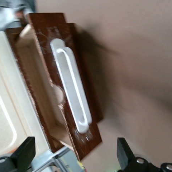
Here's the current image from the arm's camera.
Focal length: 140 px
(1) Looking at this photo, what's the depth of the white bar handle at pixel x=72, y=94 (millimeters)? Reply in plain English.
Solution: That's 290 mm.
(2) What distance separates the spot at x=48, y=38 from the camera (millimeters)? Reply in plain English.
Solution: Maybe 271 mm.
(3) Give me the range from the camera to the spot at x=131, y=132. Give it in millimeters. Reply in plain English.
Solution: It's 432 mm away.
